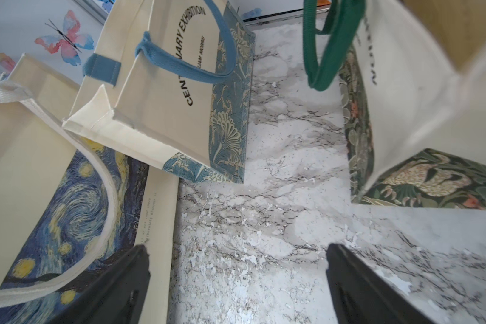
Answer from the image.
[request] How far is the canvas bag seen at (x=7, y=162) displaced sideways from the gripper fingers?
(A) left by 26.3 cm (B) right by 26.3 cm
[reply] A
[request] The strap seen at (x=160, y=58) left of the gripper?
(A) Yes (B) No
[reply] A
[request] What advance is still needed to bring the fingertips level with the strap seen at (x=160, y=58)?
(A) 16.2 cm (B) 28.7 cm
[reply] A
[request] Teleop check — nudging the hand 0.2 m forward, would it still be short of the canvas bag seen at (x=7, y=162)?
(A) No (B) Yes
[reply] A
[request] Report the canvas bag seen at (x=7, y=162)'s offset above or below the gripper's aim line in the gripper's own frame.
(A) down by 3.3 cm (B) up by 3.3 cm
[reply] A
